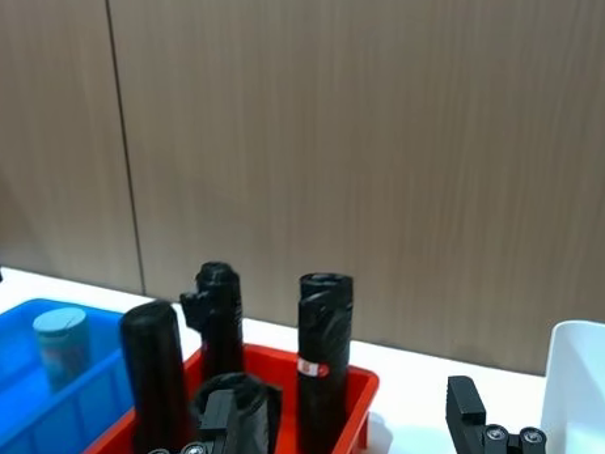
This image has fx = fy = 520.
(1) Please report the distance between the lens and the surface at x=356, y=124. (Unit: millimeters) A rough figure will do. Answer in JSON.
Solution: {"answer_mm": 562}
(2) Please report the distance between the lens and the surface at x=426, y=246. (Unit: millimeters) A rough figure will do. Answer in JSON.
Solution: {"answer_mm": 572}
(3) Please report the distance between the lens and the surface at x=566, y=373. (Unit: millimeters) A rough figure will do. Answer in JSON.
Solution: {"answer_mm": 453}
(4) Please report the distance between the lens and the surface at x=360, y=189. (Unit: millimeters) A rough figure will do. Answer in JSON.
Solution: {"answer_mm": 583}
